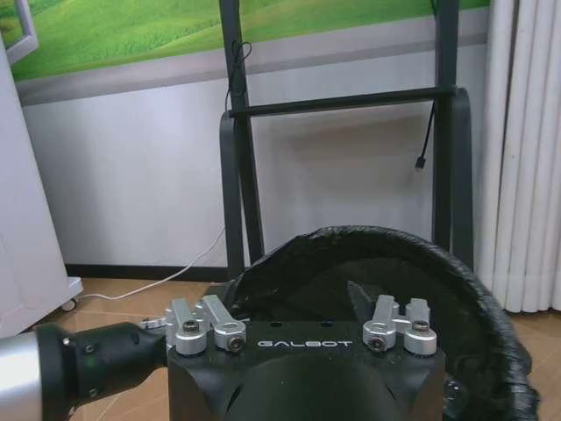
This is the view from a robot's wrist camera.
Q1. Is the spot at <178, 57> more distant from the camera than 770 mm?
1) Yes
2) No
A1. 1

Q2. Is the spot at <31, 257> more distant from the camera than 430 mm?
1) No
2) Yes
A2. 2

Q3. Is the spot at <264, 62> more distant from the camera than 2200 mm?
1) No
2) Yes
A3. 1

